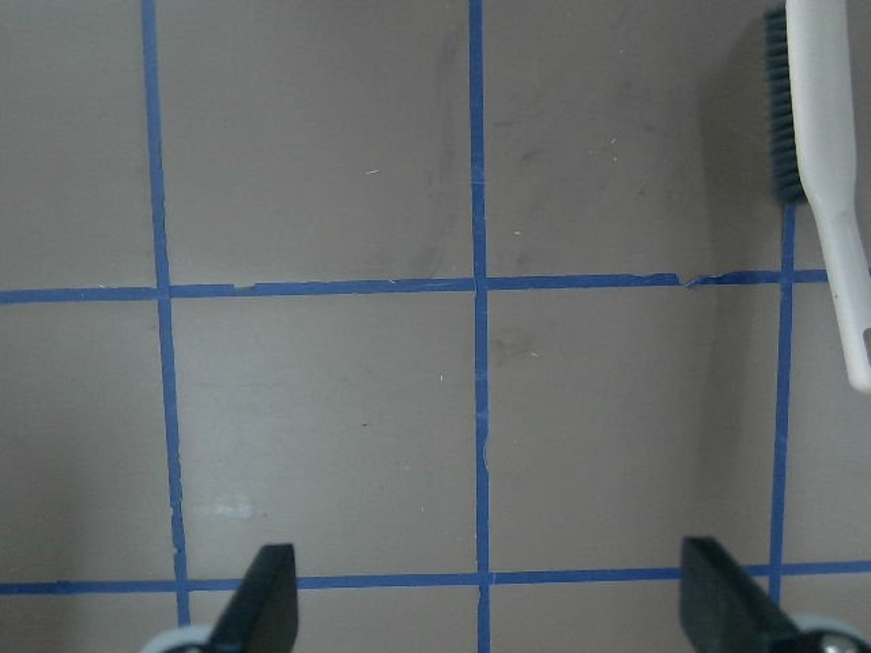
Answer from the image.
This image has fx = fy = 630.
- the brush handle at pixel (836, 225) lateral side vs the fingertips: right
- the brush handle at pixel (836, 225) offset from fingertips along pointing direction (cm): 28
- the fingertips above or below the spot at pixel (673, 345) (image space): below
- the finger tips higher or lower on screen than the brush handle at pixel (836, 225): lower
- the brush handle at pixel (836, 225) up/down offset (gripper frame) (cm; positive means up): 10
